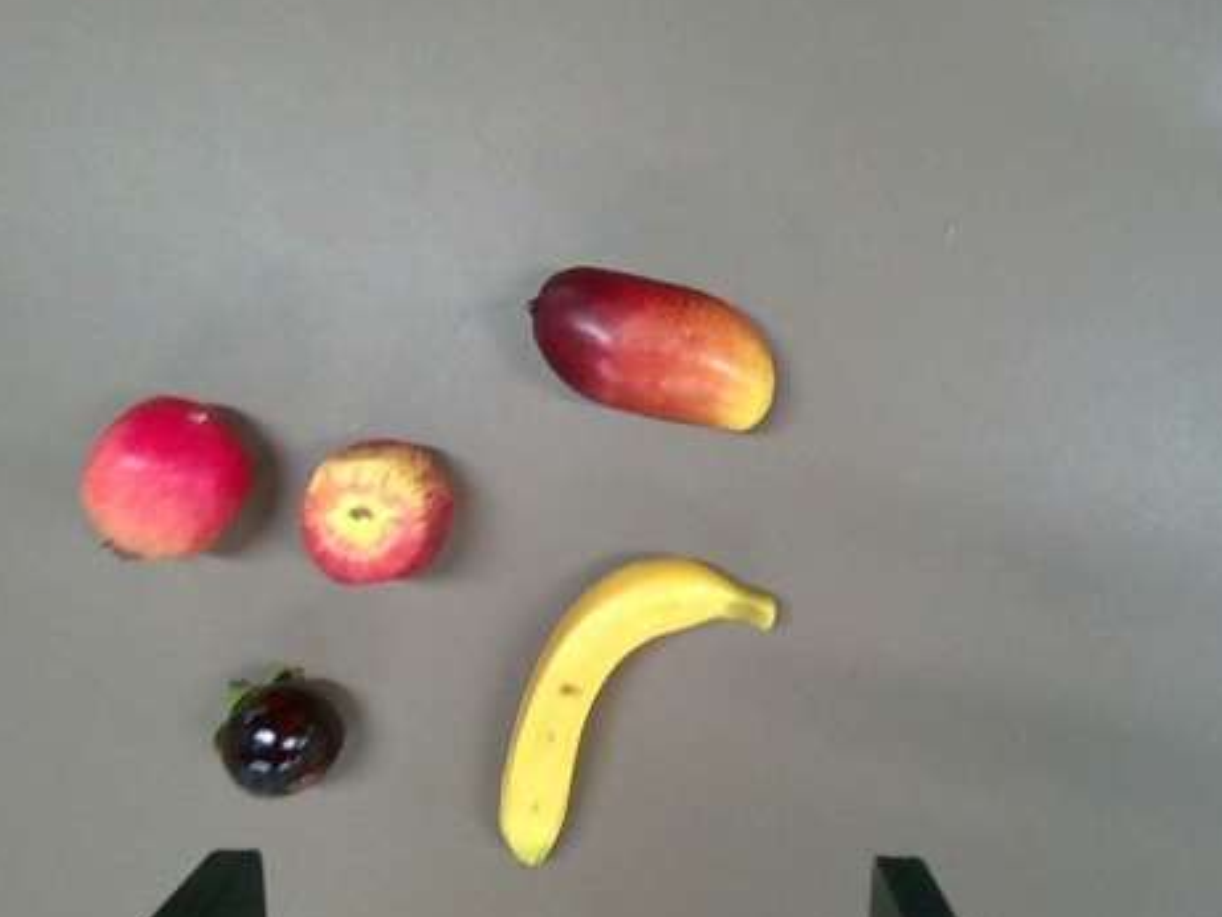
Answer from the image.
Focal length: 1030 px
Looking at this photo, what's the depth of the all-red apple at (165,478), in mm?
About 481mm.

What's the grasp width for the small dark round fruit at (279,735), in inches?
About 2.3in.

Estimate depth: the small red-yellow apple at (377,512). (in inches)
About 19.0in.

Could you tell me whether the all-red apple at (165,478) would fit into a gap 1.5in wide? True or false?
False.

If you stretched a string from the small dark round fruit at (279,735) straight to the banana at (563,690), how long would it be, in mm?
About 146mm.

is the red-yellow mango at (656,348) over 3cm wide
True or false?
True.

